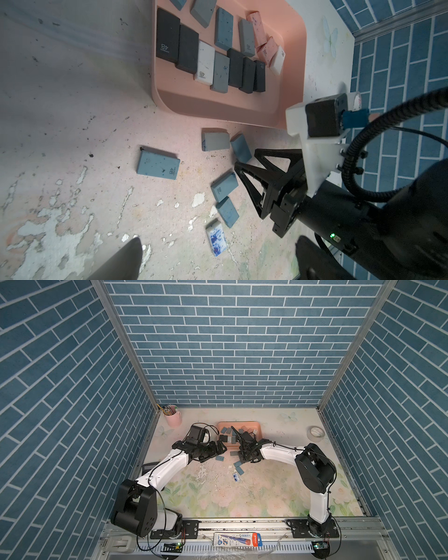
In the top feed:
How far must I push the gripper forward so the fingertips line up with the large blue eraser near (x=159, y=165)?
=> 9.1 centimetres from the fingertips.
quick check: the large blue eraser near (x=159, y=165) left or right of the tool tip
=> Easy: left.
